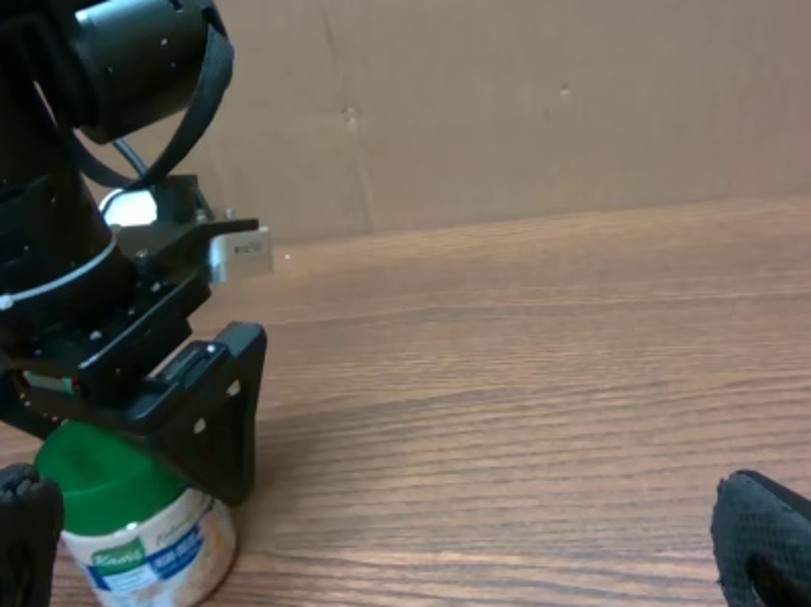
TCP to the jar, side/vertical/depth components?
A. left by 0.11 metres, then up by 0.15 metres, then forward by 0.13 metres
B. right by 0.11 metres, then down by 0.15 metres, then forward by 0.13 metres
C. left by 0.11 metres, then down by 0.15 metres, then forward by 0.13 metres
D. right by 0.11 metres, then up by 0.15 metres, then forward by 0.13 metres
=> C
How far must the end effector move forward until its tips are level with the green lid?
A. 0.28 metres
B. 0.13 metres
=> B
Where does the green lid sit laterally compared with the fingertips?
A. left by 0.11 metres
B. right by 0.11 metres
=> A
